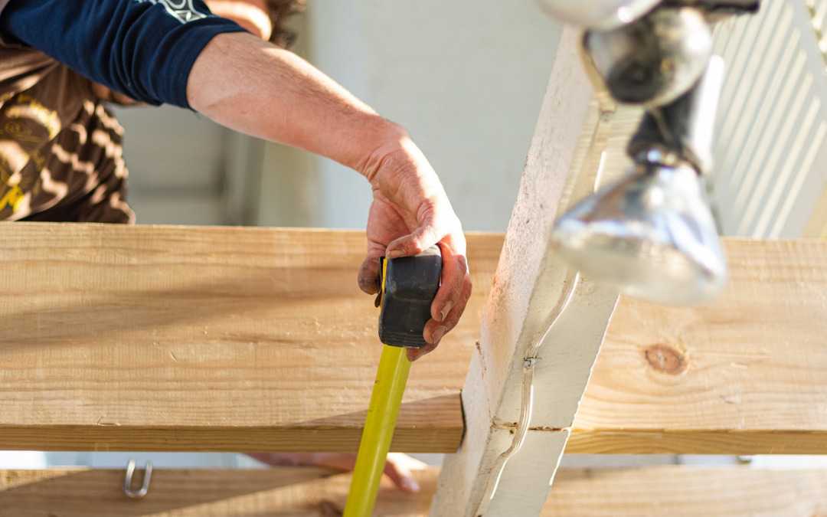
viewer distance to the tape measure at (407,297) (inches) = 45.4
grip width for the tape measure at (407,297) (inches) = 1.7
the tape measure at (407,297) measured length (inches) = 3.2
